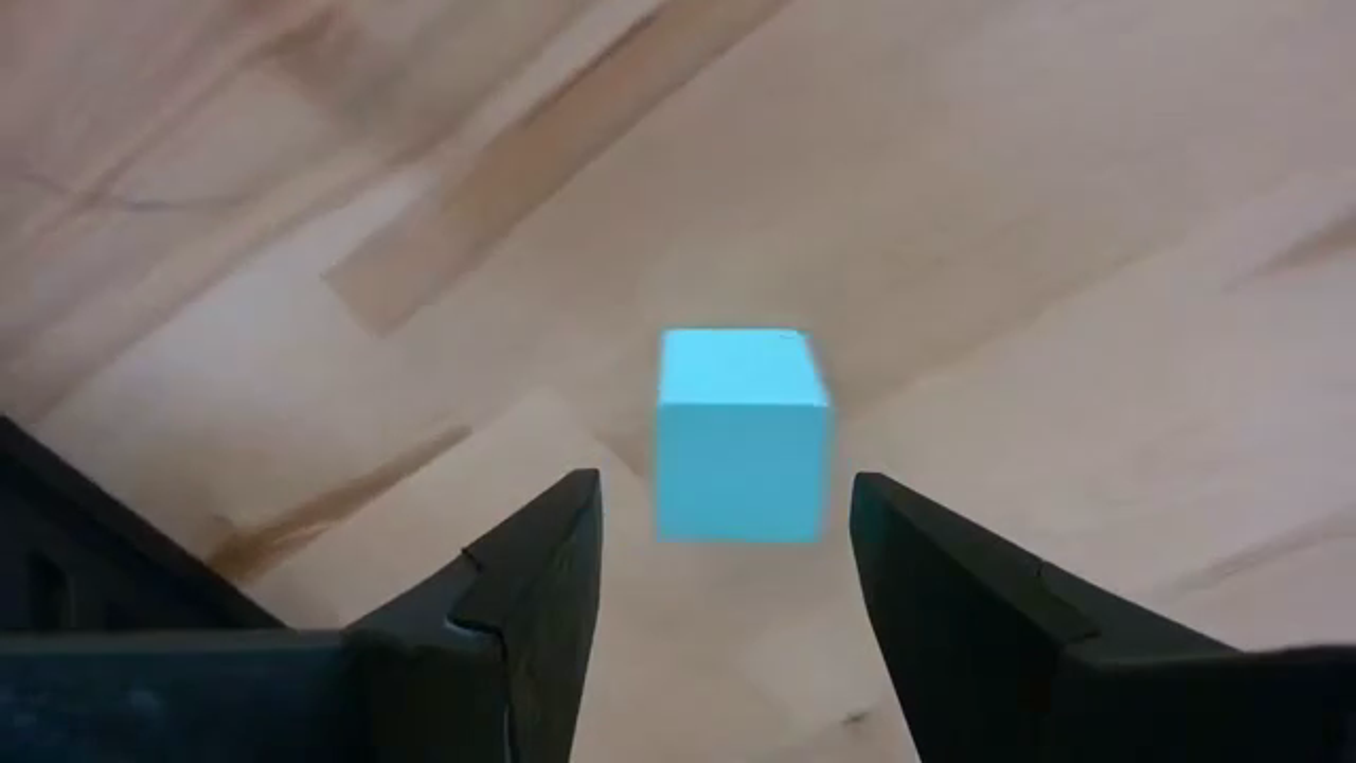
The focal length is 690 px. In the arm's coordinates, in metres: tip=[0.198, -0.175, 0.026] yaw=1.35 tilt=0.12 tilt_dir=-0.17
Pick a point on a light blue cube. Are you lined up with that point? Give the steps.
Light blue cube: at (746, 410)
Where the gripper would land: (740, 470)
Offset right in the image ≈ 0.001 m
Offset up in the image ≈ 0.011 m
Image right, in the arm's axes = (cos(yaw), sin(yaw)) = (cos(1.35), sin(1.35)) = (0.219, 0.976)
Image up, in the arm's axes = (-sin(yaw), cos(yaw)) = (-0.976, 0.219)
Move = offset right × image right + offset up × image up = 0.001 × (0.219, 0.976) + 0.011 × (-0.976, 0.219) = (-0.011, 0.003) m
Target = tip + move = (0.198, -0.175) + (-0.011, 0.003) = (0.187, -0.172) m
Distance to move = √((-0.011)² + 0.003²) = 0.011 m
Lined up (within 0.02 m)? 0.011 < 0.02, so yes
